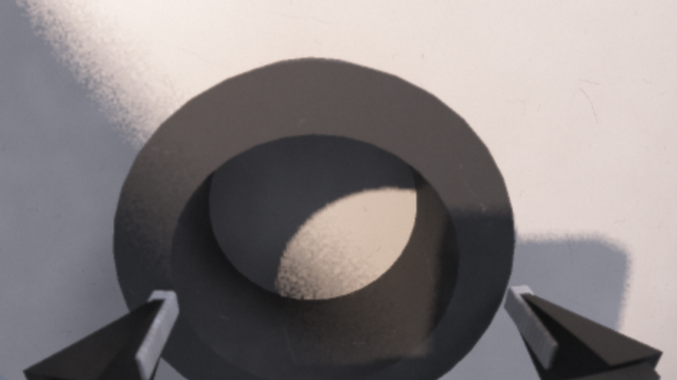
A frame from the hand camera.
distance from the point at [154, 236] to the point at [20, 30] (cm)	10.5
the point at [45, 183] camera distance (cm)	13.8
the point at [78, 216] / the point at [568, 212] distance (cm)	20.0
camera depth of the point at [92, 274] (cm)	15.3
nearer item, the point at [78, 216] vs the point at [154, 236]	point at [154, 236]
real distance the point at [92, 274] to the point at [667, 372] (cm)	34.8
